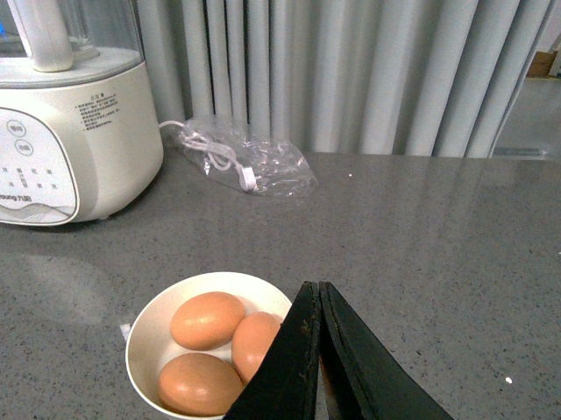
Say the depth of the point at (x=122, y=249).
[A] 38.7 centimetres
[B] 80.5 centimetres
A

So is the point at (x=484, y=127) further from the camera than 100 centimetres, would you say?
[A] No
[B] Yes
A

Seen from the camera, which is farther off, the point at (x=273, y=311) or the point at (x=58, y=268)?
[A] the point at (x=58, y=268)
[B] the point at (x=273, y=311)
A

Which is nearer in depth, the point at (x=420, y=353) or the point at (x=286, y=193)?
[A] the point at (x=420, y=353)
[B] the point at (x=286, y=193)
A

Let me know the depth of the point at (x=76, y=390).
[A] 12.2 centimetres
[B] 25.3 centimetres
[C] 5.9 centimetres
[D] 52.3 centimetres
B

